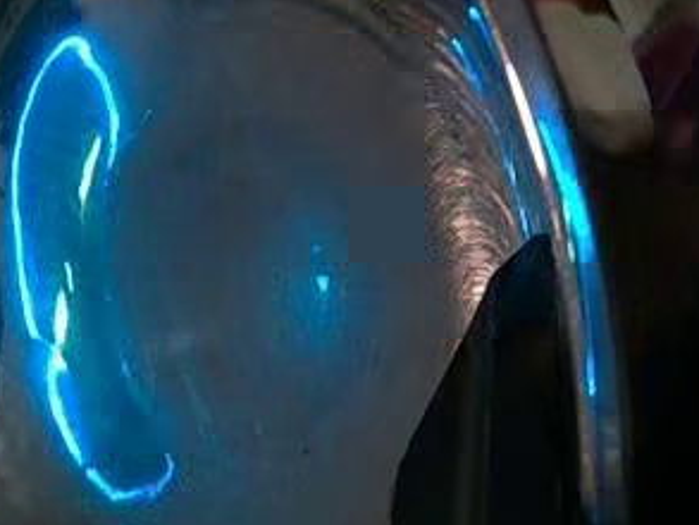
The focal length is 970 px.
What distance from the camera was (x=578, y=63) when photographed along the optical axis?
0.223ft

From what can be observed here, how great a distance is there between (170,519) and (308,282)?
0.147 feet

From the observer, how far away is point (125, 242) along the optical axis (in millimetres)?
151

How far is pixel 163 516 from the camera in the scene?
15.3 centimetres

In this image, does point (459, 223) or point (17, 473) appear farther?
point (17, 473)

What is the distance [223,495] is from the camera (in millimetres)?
146

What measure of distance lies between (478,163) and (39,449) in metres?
0.092

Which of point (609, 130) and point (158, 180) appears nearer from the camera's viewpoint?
point (609, 130)

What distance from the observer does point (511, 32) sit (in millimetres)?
67

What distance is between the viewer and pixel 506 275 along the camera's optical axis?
0.079 m

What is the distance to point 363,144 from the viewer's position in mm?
122

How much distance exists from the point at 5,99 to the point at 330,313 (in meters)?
0.065

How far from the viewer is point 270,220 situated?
0.134 m

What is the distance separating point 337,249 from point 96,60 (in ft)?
0.162

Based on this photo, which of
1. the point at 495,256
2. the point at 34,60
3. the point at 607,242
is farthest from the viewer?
the point at 34,60

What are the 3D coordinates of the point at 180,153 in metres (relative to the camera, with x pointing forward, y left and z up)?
(0.142, 0.024, 0.016)

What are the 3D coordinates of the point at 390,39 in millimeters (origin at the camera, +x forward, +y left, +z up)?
(115, -5, 27)
